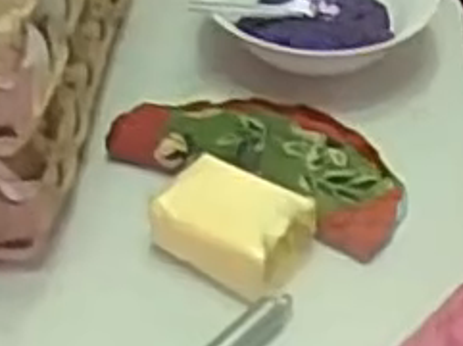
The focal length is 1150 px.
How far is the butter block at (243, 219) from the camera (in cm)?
69.3
